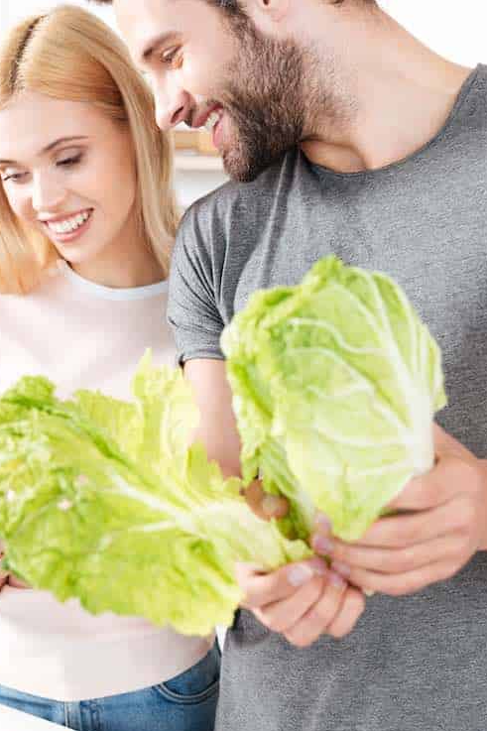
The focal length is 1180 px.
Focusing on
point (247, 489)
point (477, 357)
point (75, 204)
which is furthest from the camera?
point (75, 204)

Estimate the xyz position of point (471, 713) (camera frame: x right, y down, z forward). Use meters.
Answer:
(0.24, 0.37, 1.22)

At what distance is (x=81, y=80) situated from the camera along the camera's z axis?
1.57m

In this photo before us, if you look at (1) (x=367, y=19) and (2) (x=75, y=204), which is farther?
(2) (x=75, y=204)

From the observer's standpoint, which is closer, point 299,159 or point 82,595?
point 82,595

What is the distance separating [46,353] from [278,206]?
1.56ft

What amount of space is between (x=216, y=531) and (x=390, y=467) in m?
0.15

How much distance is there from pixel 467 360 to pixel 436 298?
0.07 meters

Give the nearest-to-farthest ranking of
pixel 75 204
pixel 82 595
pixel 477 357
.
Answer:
pixel 82 595, pixel 477 357, pixel 75 204

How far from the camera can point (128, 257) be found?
1.68 meters

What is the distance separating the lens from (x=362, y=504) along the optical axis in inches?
30.6

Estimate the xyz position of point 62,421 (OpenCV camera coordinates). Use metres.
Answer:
(-0.13, 0.04, 0.86)

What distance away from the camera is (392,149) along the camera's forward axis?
128cm

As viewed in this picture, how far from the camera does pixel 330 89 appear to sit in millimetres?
1285

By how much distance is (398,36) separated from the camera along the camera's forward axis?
1.31 meters

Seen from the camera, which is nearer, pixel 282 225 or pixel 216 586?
pixel 216 586

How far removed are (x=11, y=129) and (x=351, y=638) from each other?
786 mm

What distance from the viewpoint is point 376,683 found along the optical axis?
1.24m

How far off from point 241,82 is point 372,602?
1.86 feet

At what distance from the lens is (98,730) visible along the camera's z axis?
1558mm

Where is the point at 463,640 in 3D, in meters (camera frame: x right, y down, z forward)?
(0.23, 0.29, 1.22)

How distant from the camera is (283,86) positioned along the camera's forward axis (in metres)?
1.27

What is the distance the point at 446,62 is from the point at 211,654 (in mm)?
878
